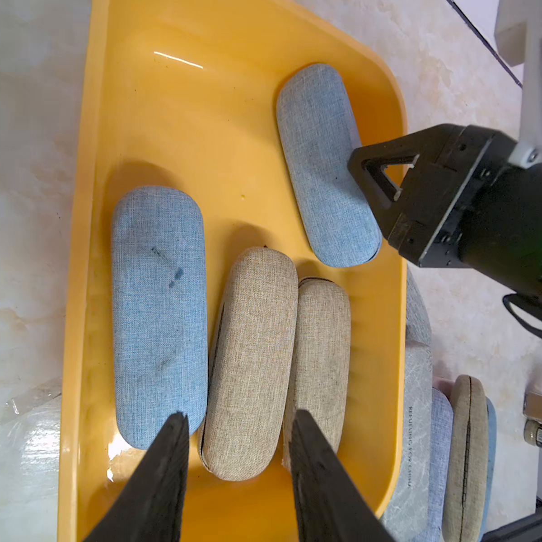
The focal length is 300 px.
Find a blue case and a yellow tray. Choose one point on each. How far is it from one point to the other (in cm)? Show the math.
Blue case: at (158, 232), depth ≈ 18.7 cm
Yellow tray: at (191, 64), depth ≈ 23.4 cm
Offset in the image plane ≈ 12.6 cm
Depth offset = 23.4 − 18.7 = 4.7 cm
Total distance = √(offset in the image plane² + depth offset²) = √(12.6² + 4.7²) = 13.4 cm
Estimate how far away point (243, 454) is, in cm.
21.1
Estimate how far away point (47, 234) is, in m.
0.191
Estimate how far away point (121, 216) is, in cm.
18.4
